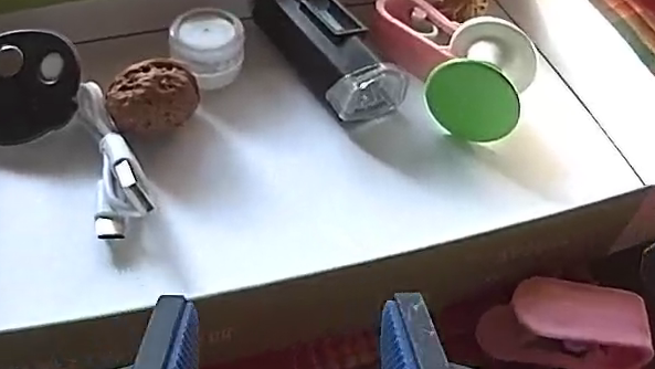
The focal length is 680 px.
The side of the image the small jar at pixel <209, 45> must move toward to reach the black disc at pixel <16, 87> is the left.
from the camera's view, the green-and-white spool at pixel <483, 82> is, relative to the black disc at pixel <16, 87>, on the right.
